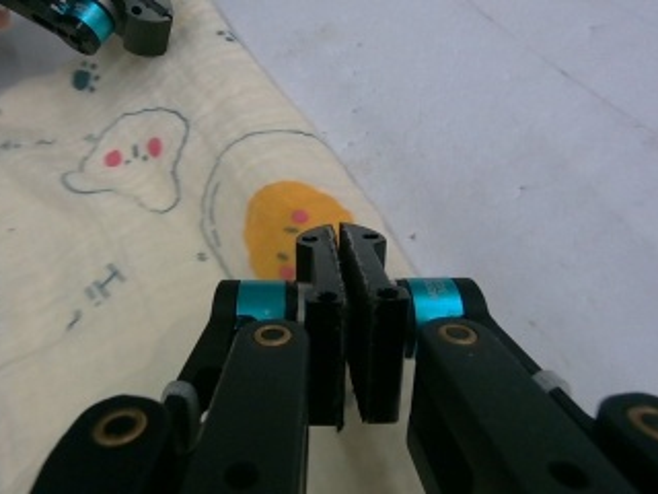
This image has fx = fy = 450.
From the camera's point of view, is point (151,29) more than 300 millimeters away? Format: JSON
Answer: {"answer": false}
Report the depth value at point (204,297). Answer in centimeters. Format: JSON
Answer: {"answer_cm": 14.6}
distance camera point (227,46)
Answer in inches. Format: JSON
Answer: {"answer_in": 7.6}
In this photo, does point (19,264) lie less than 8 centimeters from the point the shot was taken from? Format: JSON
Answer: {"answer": false}
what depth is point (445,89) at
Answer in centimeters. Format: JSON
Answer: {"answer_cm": 17.0}
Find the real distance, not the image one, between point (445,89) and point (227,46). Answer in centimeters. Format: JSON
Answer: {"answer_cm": 9.6}
